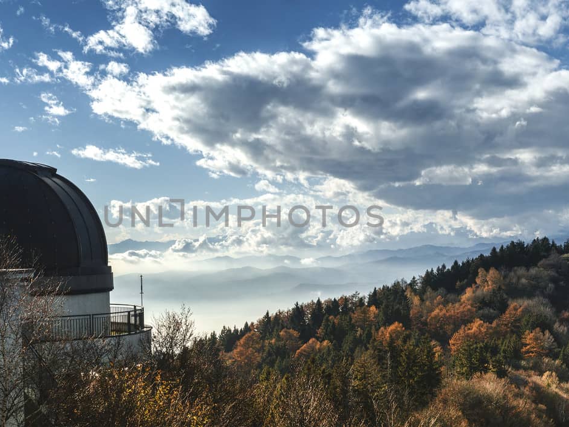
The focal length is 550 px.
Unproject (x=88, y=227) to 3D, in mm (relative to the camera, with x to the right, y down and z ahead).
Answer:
(-8666, 616, 23525)

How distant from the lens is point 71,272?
2178 centimetres

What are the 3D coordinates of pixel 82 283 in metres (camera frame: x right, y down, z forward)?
(-8.36, 2.88, 22.00)

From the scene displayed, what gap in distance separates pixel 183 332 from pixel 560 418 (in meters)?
45.5

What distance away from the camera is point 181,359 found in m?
24.1

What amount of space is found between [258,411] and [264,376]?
31.1m

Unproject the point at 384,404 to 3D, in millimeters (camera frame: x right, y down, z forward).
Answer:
(7835, 15240, 44359)

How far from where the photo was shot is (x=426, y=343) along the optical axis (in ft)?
194

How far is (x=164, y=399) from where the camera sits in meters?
15.6

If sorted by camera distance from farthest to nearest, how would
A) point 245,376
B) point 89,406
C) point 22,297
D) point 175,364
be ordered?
point 245,376 > point 175,364 > point 22,297 > point 89,406

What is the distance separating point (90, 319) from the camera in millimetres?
21810

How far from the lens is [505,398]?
5076 cm

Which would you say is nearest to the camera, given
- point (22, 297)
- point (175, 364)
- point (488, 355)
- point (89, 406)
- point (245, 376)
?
point (89, 406)

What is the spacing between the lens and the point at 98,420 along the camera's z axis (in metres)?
12.8

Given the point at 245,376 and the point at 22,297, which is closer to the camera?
the point at 22,297

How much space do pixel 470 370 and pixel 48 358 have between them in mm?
58110

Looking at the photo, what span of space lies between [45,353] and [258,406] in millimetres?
9116

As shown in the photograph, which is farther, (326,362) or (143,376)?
(326,362)

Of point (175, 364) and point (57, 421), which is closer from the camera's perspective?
point (57, 421)

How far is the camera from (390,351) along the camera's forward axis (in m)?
61.6

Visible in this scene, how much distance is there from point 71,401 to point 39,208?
10.5 metres

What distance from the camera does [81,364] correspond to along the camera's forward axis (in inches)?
651

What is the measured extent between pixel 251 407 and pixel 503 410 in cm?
3515
